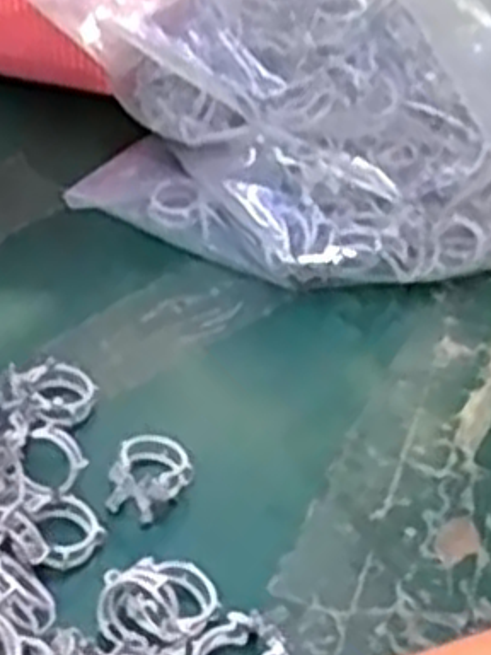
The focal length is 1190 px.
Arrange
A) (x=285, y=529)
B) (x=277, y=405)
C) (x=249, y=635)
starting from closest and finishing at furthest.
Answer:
1. (x=249, y=635)
2. (x=285, y=529)
3. (x=277, y=405)

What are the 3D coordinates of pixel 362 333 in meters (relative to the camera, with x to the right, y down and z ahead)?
(0.047, 0.003, 0.485)

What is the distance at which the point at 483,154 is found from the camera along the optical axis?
19.88 inches

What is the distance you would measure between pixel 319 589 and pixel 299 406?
8.2 centimetres

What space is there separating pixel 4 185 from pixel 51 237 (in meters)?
0.046

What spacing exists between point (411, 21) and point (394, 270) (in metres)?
0.117

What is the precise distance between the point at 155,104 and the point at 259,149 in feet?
0.191

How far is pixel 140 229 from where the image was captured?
20.18 inches

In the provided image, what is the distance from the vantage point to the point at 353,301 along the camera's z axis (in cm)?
49.8

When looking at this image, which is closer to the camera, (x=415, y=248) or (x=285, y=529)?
(x=285, y=529)

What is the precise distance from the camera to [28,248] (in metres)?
0.499

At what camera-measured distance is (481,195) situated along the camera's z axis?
1.653 feet

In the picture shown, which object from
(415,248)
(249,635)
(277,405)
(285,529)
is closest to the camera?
(249,635)

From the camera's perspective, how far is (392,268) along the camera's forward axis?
486mm

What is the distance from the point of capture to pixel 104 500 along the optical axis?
40.0cm

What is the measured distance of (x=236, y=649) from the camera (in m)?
0.364

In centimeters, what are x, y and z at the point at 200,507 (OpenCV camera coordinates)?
(-1.6, 6.1, 40.4)

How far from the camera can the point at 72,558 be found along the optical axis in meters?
0.378

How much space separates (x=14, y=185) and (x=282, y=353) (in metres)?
0.153

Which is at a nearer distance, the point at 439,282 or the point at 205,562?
the point at 205,562

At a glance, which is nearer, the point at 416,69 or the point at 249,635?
the point at 249,635

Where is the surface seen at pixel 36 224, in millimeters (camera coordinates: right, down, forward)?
(-91, -45, 511)

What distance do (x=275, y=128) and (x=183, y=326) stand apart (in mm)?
89
